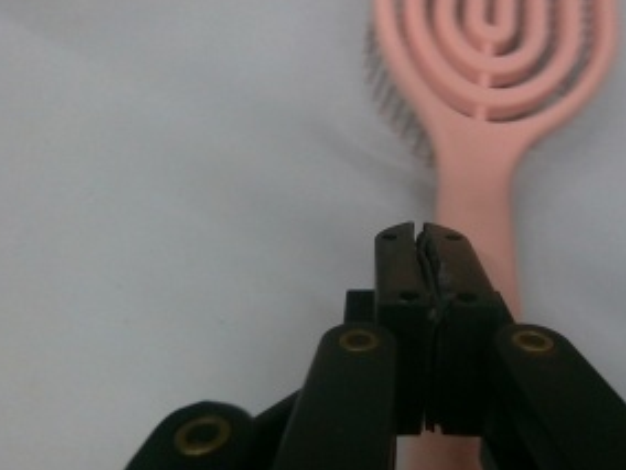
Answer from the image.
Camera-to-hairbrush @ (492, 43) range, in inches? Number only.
5.2
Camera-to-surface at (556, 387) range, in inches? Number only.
2.3
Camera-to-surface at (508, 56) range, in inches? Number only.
5.0
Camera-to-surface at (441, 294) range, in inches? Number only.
3.1
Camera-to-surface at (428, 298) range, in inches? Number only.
3.1
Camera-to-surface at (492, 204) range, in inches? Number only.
4.4
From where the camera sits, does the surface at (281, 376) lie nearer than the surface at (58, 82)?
yes
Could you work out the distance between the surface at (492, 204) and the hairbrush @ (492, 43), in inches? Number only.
2.0
